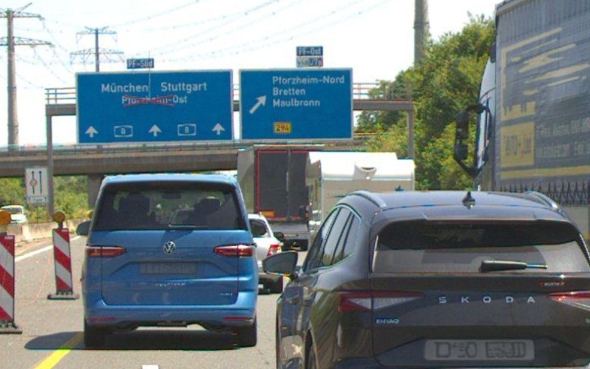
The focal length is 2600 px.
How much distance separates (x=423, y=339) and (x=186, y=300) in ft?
43.8

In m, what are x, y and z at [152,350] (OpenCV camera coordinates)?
(-1.47, 1.69, 26.72)

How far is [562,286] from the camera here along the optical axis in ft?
45.3

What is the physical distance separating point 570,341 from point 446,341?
2.19 feet

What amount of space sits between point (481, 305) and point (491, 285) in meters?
0.12

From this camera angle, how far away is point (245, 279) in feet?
89.3

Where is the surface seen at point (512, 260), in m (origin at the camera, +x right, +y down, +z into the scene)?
(1.16, 0.40, 13.95)

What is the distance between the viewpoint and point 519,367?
548 inches

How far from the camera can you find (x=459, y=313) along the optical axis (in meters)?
13.9

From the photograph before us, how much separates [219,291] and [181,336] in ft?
7.48

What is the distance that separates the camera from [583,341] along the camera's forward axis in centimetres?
1397

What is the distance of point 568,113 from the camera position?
28550 millimetres

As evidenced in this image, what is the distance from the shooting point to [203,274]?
2719 cm

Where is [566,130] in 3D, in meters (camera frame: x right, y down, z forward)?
(3.01, -0.59, 28.87)

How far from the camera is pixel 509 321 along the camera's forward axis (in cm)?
1393

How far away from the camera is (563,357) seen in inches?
544

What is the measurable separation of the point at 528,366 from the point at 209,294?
13.5m
